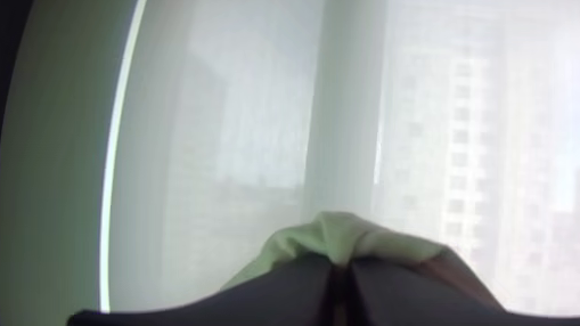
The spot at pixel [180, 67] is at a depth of 92.9 centimeters.
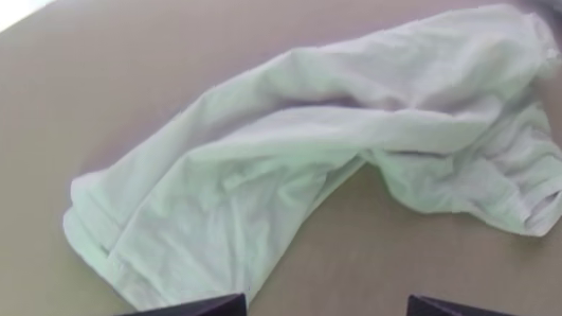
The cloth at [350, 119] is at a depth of 31.6 centimeters.
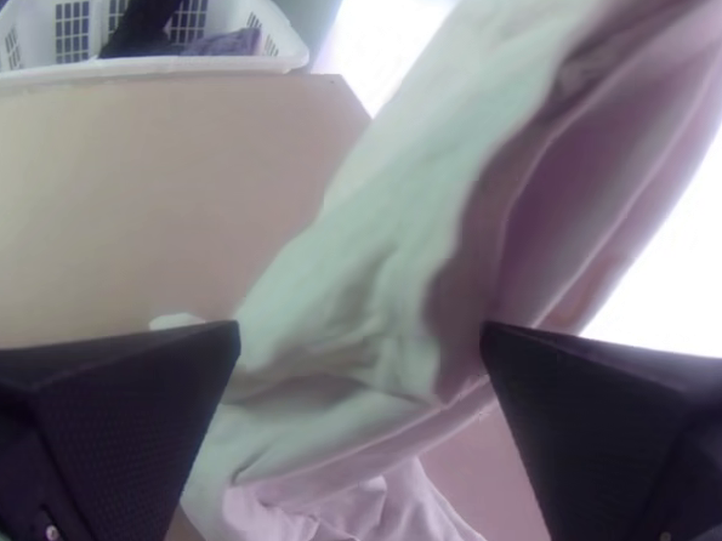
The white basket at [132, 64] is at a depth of 43.8 centimeters.
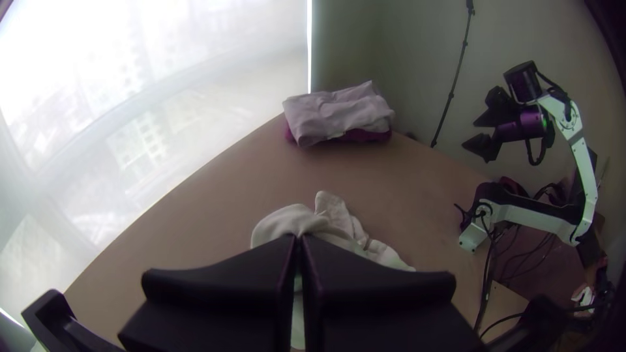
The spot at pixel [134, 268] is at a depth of 36.6 centimeters.
